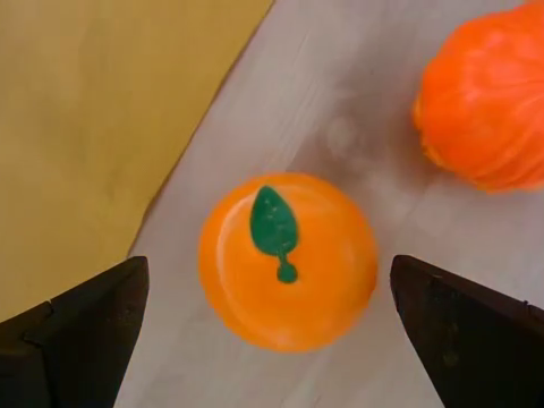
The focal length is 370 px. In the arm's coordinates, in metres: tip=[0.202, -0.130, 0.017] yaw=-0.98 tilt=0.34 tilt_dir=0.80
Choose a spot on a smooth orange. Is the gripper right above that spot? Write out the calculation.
Smooth orange: at (286, 275)
Spot straight below the gripper: (260, 271)
Offset right in the image ≈ 0.006 m
Offset up in the image ≈ 0.003 m
Image right, in the arm's axes = (cos(yaw), sin(yaw)) = (cos(-0.98), sin(-0.98)) = (0.557, -0.830)
Image up, in the arm's axes = (-sin(yaw), cos(yaw)) = (0.830, 0.557)
Move = offset right * image right + offset up * image up = 0.006 * (0.557, -0.830) + 0.003 * (0.830, 0.557) = (0.006, -0.003) m
Target = tip + move = (0.202, -0.130) + (0.006, -0.003) = (0.208, -0.133) m
Length of the move = sqrt(0.006^2 + (-0.003)^2) = 0.007 m
Lined up (within 0.02 m)? 0.007 < 0.02, so yes
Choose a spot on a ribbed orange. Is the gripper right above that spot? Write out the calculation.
Ribbed orange: at (507, 91)
Spot straight below the gripper: (260, 271)
Offset right in the image ≈ 0.060 m
Offset up in the image ≈ 0.049 m
Image right, in the arm's axes = (cos(yaw), sin(yaw)) = (cos(-0.98), sin(-0.98)) = (0.557, -0.830)
Image up, in the arm's axes = (-sin(yaw), cos(yaw)) = (0.830, 0.557)
Move = offset right * image right + offset up * image up = 0.060 * (0.557, -0.830) + 0.049 * (0.830, 0.557) = (0.074, -0.023) m
Target = tip + move = (0.202, -0.130) + (0.074, -0.023) = (0.276, -0.153) m
Length of the move = sqrt(0.074^2 + (-0.023)^2) = 0.077 m
Lined up (within 0.02 m)? 0.077 >= 0.02, so no
